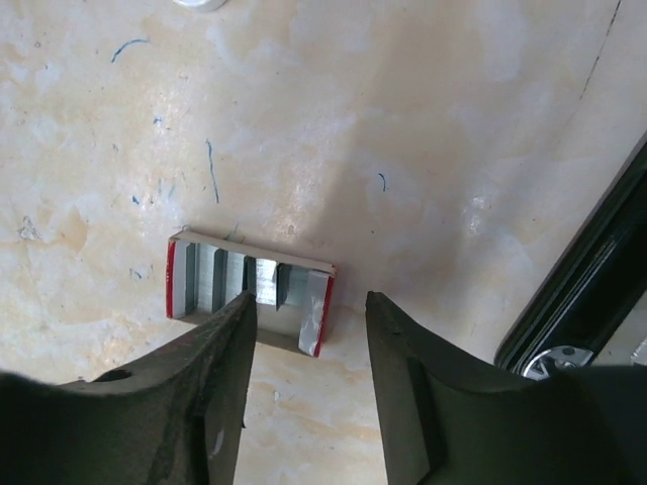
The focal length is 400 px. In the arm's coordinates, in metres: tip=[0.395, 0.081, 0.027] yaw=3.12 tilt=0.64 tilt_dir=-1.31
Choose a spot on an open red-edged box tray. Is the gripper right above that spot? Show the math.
Open red-edged box tray: pixel (266, 283)
Going straight down, the gripper lands at: (315, 296)
Gap right in the image ≈ -0.022 m
Gap up in the image ≈ 0.001 m
Image right, in the arm's axes = (cos(yaw), sin(yaw)) = (cos(3.12), sin(3.12)) = (-1.000, 0.022)
Image up, in the arm's axes = (-sin(yaw), cos(yaw)) = (-0.022, -1.000)
Move = gap right * image right + gap up * image up = -0.022 * (-1.000, 0.022) + 0.001 * (-0.022, -1.000) = (0.022, -0.001) m
Target = tip + move = (0.395, 0.081) + (0.022, -0.001) = (0.417, 0.080) m
Distance to move = sqrt(0.022^2 + (-0.001)^2) = 0.022 m
Lined up (within 0.02 m)? 0.022 >= 0.02, so no
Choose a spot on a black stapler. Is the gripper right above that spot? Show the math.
Black stapler: pixel (591, 277)
Going straight down, the gripper lands at: (315, 296)
Gap right in the image ≈ 0.094 m
Gap up in the image ≈ 0.016 m
Image right, in the arm's axes = (cos(yaw), sin(yaw)) = (cos(3.12), sin(3.12)) = (-1.000, 0.022)
Image up, in the arm's axes = (-sin(yaw), cos(yaw)) = (-0.022, -1.000)
Move = gap right * image right + gap up * image up = 0.094 * (-1.000, 0.022) + 0.016 * (-0.022, -1.000) = (-0.094, -0.014) m
Target = tip + move = (0.395, 0.081) + (-0.094, -0.014) = (0.301, 0.067) m
Distance to move = sqrt((-0.094)^2 + (-0.014)^2) = 0.095 m
Lined up (within 0.02 m)? 0.095 >= 0.02, so no
